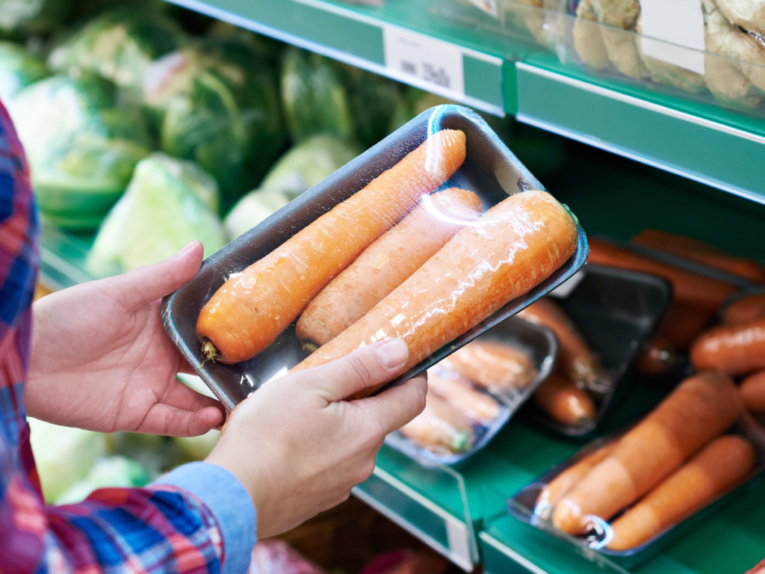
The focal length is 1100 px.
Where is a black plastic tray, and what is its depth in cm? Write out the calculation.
Pixel: (318, 199)
Endpoints: (178, 344), (514, 157)
Size in pixels = √((514 − 178)² + (344 − 157)²) = 385 px
Actual size ≈ 21.0 cm
Distance from the camera = focal length × actual size ÷ size in pixels = 1100 × 21.0 ÷ 385 = 60.0 cm
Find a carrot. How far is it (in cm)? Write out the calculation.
Pixel: (467, 279)
Endpoints: (294, 368), (568, 212)
Size in pixels = √((568 − 294)² + (368 − 212)²) = 315 px
Actual size ≈ 16.7 cm
Distance from the camera = focal length × actual size ÷ size in pixels = 1100 × 16.7 ÷ 315 = 58.3 cm
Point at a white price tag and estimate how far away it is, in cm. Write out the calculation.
Pixel: (424, 60)
Endpoints: (382, 36), (465, 84)
Size in pixels = √((465 − 382)² + (84 − 36)²) = 96 px
Actual size ≈ 6.0 cm
Distance from the camera = focal length × actual size ÷ size in pixels = 1100 × 6.0 ÷ 96 = 68.8 cm
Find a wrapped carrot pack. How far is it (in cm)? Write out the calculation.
Pixel: (380, 258)
Endpoints: (175, 341), (548, 194)
Size in pixels = √((548 − 175)² + (341 − 194)²) = 401 px
Actual size ≈ 21.7 cm
Distance from the camera = focal length × actual size ÷ size in pixels = 1100 × 21.7 ÷ 401 = 59.5 cm
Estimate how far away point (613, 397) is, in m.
0.808
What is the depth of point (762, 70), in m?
0.559
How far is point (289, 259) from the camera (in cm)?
60.5
